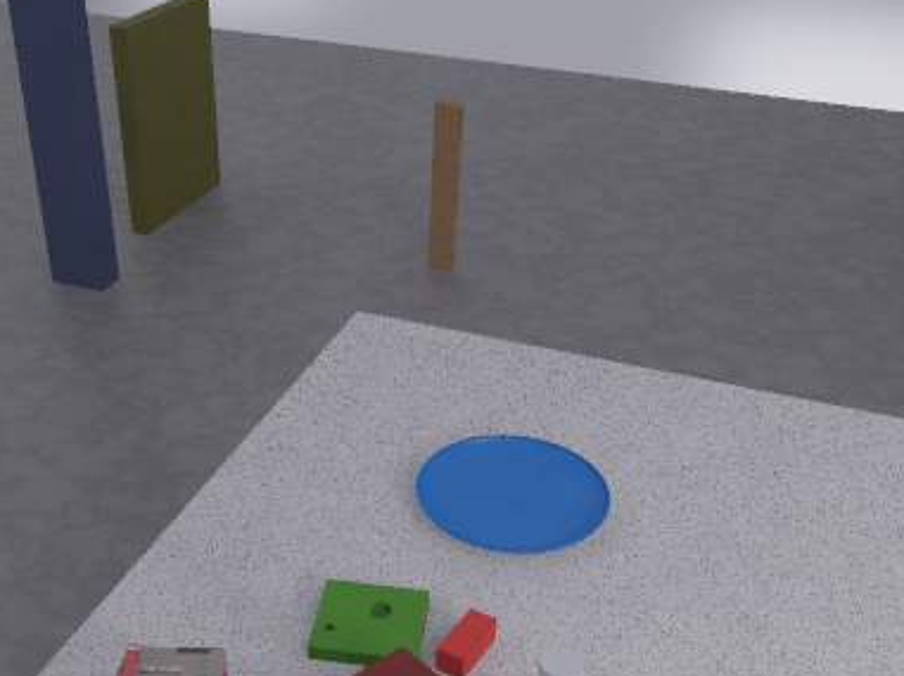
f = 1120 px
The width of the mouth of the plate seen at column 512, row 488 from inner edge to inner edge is 0.198 m.
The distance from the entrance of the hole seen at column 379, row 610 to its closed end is 0.010 m.
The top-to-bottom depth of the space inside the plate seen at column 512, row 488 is 0.011 m.
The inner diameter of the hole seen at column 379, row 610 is 0.022 m.
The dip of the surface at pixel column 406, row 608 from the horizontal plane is 0 degrees.
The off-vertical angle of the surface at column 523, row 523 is 90 degrees.
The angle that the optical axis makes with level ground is 29 degrees.
